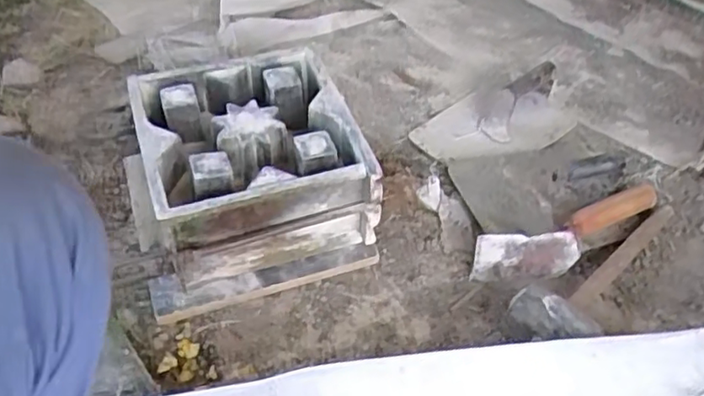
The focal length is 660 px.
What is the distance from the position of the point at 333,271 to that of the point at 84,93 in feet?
1.634

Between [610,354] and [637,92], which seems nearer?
[610,354]

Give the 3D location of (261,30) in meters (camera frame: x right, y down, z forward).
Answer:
(-0.144, -0.266, 1.046)

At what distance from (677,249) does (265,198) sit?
0.507 meters

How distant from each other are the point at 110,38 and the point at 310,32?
1.051 feet

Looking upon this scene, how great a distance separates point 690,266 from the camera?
781 mm

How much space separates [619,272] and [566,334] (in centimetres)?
14.6

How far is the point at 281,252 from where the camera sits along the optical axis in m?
0.733

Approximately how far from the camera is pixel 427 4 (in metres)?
1.176

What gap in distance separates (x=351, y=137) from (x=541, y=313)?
27.0 cm

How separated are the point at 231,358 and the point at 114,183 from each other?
30.2 centimetres

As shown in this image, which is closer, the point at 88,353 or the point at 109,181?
the point at 88,353

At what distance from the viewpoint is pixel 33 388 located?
12.21 inches

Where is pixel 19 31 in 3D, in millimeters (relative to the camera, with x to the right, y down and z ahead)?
(-514, -257, 1016)

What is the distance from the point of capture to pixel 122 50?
1.030 m

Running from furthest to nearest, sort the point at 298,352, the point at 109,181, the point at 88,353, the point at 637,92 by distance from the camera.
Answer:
the point at 637,92 > the point at 109,181 > the point at 298,352 > the point at 88,353

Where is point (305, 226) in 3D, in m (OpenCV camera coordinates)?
(-0.051, 0.031, 0.712)

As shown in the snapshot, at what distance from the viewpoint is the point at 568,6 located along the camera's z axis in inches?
49.08

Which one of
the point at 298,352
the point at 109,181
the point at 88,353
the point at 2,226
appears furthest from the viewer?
the point at 109,181

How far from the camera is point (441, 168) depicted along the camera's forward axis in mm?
838

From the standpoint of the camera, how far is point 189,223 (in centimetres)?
64.9

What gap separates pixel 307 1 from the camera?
1.134 meters
